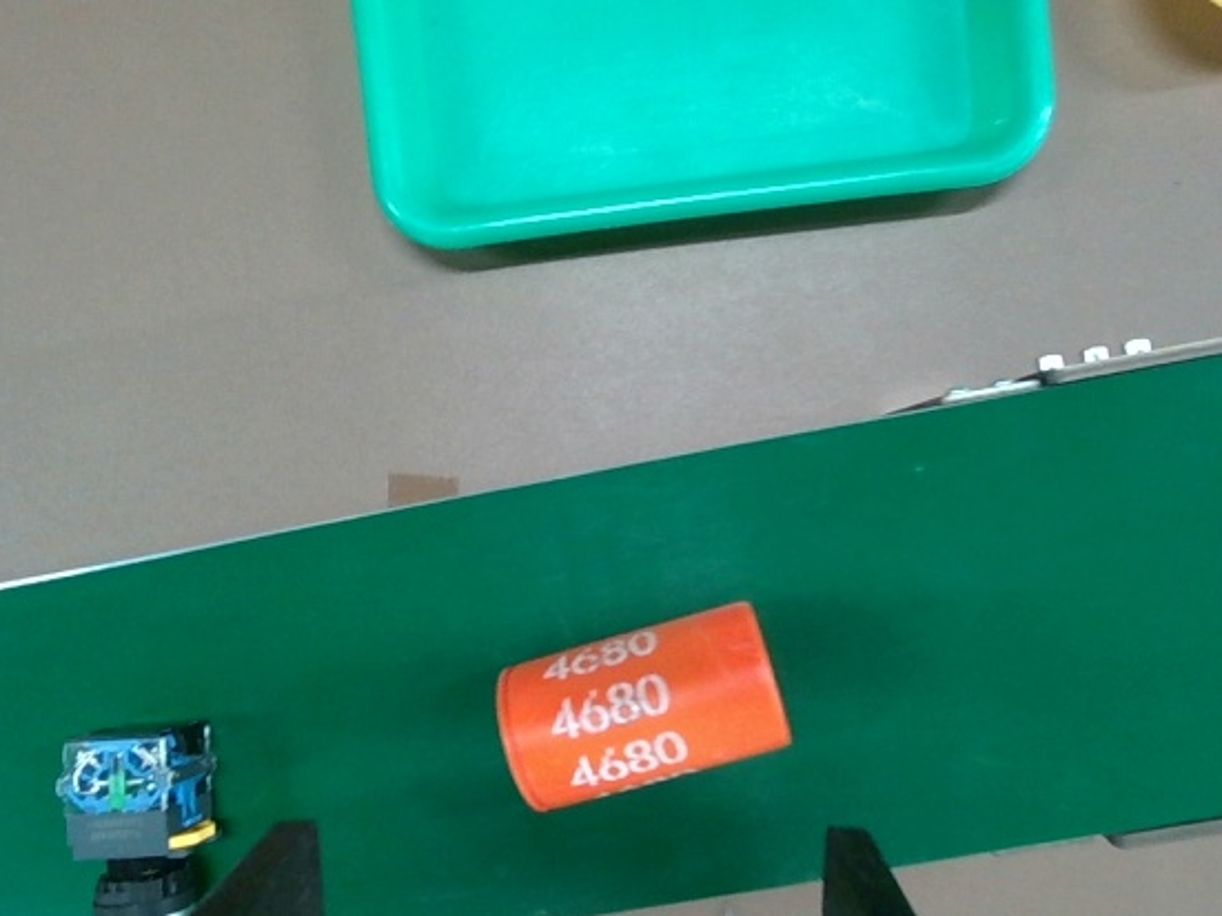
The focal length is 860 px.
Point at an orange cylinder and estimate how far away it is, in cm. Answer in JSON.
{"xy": [637, 706], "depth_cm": 20.3}
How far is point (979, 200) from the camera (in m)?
0.336
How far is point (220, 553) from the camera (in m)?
0.289
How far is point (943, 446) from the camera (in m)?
0.275
